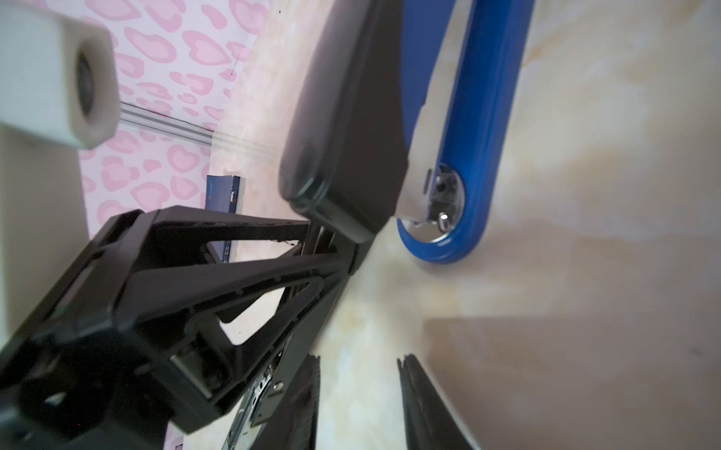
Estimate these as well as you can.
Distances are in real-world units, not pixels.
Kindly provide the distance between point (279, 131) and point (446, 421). Approx. 262 millimeters
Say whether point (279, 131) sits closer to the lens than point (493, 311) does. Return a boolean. False
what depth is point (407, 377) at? Approx. 82 millimeters
